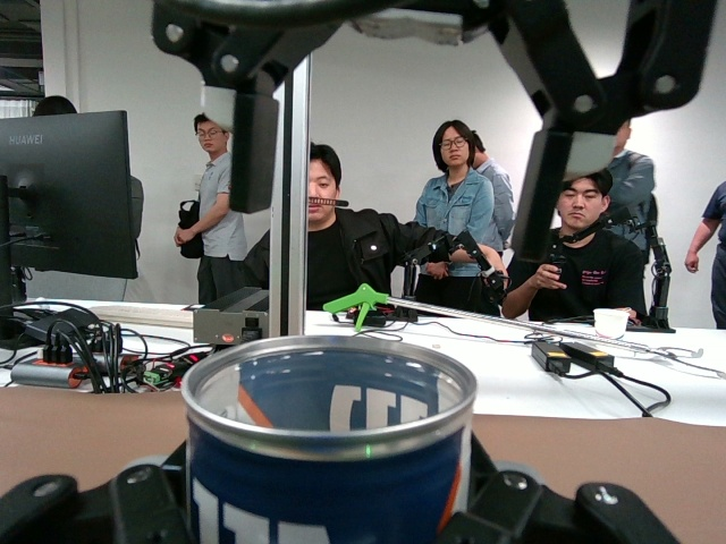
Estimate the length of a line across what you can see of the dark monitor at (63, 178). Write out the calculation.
True size: about 30.2 cm
Opposite edges: (60, 116), (70, 272)
Size in the image = sqrt((70 - 60)^2 + (272 - 116)^2) = 156 px
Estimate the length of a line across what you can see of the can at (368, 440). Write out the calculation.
True size: about 6.4 cm
Opposite edges: (188, 440), (470, 440)
Size in the image = 470 - 188 = 282 px
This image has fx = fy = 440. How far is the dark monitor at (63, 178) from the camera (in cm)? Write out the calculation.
Distance from the camera = focal length * true size / size in the image = 440 * 30.2 / 156 = 85.2 cm
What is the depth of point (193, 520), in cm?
9.7
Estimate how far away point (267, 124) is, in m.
0.172
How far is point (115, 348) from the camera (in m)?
0.697
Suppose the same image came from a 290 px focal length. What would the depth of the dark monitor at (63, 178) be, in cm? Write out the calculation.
Distance from the camera = focal length * true size / size in the image = 290 * 30.2 / 156 = 56.1 cm
